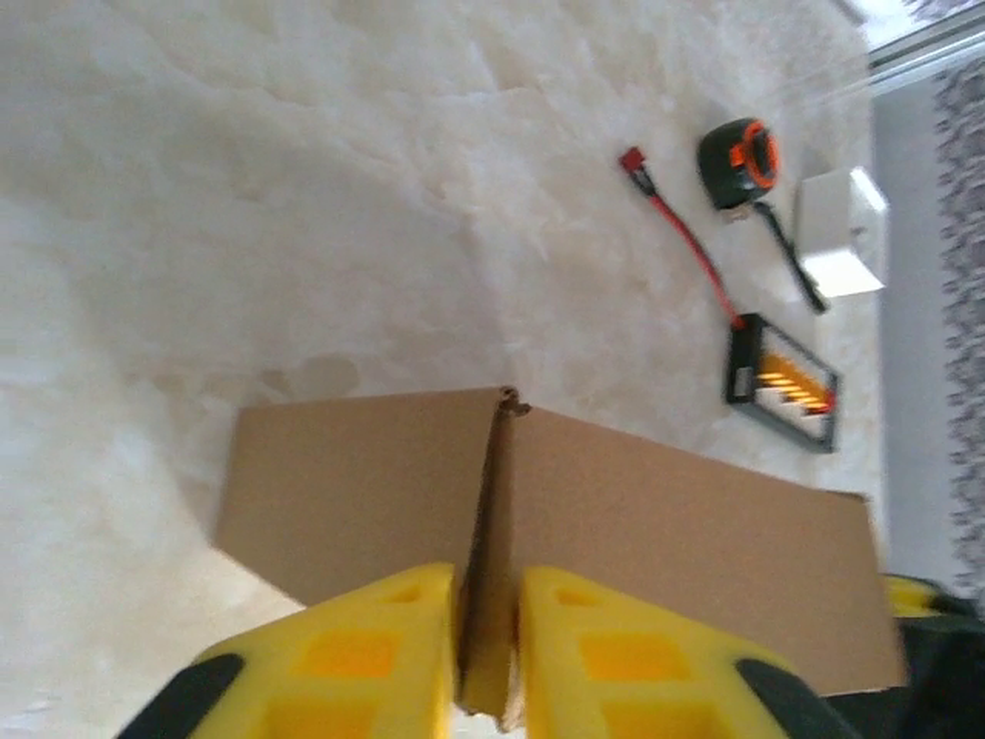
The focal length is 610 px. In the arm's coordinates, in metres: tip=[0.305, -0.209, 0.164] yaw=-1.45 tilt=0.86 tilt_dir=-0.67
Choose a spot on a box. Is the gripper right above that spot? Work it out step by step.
Box: at (354, 491)
Spot straight below the gripper: (461, 587)
Gap right in the image: about 0.007 m (measured in the arm's xy plane; from this camera angle, the point appears left of the landing spot)
Gap up in the image: about 0.012 m
Image right, in the arm's axes = (cos(yaw), sin(yaw)) = (cos(-1.45), sin(-1.45)) = (0.121, -0.993)
Image up, in the arm's axes = (-sin(yaw), cos(yaw)) = (0.993, 0.121)
Move = gap right * image right + gap up * image up = 0.007 * (0.121, -0.993) + 0.012 * (0.993, 0.121) = (0.013, -0.005) m
New position = tip + move = (0.305, -0.209) + (0.013, -0.005) = (0.318, -0.214) m
Distance to move = sqrt(0.013^2 + (-0.005)^2) = 0.014 m
Lined up (within 0.02 m)? 0.014 < 0.02, so yes
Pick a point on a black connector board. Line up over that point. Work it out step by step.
Black connector board: at (777, 384)
Spot straight below the gripper: (461, 587)
Gap right in the image: about 0.373 m
Gap up in the image: about 0.067 m
Image right, in the arm's axes = (cos(yaw), sin(yaw)) = (cos(-1.45), sin(-1.45)) = (0.121, -0.993)
Image up, in the arm's axes = (-sin(yaw), cos(yaw)) = (0.993, 0.121)
Move = gap right * image right + gap up * image up = 0.373 * (0.121, -0.993) + 0.067 * (0.993, 0.121) = (0.112, -0.362) m
New position = tip + move = (0.305, -0.209) + (0.112, -0.362) = (0.417, -0.571) m
Distance to move = sqrt(0.112^2 + (-0.362)^2) = 0.379 m
Already lined up (within 0.02 m)? 0.379 >= 0.02, so no
